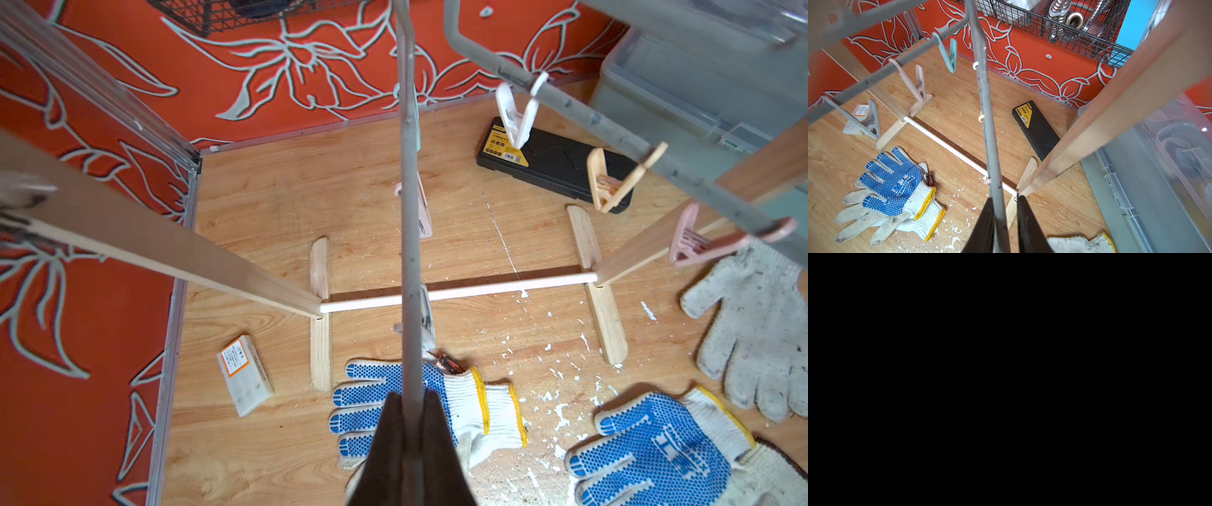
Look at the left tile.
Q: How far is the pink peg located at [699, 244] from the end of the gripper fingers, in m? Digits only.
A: 0.245
